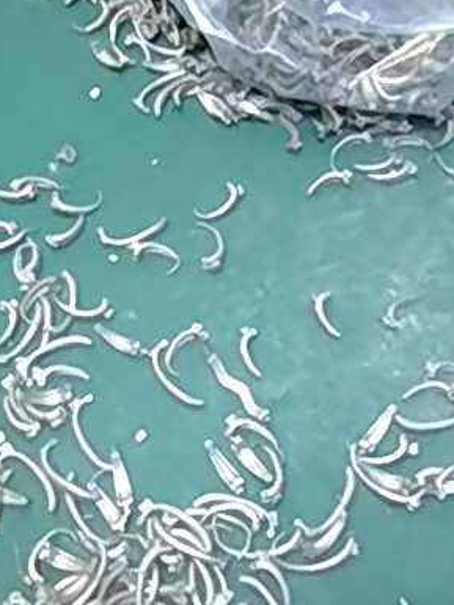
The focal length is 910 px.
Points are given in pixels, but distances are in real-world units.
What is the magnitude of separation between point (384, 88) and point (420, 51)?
2.2cm

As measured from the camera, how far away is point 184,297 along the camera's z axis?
0.369 m

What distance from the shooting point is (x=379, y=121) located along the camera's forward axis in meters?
0.406

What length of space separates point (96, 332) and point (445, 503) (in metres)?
0.143

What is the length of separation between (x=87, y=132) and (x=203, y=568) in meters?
0.198

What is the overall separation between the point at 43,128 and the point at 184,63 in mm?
74

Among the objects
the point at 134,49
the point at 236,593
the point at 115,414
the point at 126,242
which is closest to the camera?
the point at 236,593

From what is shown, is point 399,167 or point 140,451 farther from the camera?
point 399,167

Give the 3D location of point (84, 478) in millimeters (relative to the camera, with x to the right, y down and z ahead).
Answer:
(-51, 62, 332)

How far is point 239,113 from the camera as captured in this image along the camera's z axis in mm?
410

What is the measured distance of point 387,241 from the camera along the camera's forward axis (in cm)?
38.3

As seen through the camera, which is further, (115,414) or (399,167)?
(399,167)

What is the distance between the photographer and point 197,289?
1.218 feet

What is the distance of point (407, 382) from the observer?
353 millimetres

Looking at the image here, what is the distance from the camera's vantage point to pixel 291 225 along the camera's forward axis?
0.386 meters

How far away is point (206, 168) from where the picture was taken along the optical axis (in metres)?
0.399

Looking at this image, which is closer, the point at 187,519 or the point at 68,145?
the point at 187,519

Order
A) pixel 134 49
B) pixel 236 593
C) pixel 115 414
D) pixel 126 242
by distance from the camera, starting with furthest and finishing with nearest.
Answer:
1. pixel 134 49
2. pixel 126 242
3. pixel 115 414
4. pixel 236 593

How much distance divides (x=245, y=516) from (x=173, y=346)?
0.231 feet

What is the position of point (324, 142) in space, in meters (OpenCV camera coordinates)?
(0.044, -0.072, 0.404)

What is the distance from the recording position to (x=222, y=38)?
392 mm

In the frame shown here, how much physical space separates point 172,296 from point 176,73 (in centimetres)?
11.9

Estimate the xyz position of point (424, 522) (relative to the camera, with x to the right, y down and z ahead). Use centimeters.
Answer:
(6.9, 7.6, 32.8)
